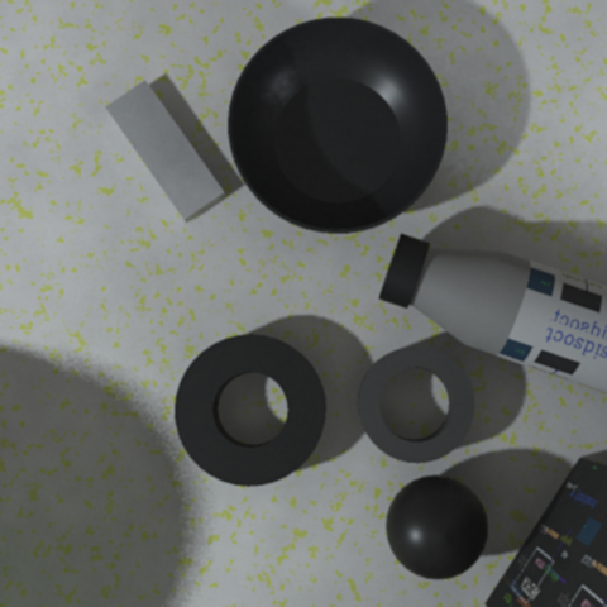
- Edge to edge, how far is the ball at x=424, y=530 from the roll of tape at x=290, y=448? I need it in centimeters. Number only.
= 3.9
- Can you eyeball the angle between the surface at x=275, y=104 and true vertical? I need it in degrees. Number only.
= 54
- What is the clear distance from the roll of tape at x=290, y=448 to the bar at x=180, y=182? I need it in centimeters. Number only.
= 5.7
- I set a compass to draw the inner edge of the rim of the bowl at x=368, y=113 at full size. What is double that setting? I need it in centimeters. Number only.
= 9.1
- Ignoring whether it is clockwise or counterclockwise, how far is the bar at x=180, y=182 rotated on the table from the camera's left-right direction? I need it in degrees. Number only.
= 55
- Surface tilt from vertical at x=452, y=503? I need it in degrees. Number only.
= 53
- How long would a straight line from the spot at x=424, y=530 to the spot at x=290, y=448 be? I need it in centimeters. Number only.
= 6.7
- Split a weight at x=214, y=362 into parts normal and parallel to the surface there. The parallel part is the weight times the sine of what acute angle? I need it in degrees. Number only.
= 0
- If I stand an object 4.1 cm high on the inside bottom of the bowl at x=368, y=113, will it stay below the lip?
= no
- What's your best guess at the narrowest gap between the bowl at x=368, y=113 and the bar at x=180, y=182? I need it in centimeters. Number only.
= 1.5
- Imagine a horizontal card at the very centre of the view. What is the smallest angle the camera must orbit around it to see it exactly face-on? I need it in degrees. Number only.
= 5
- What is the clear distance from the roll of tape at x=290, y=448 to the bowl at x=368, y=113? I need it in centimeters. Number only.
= 4.8
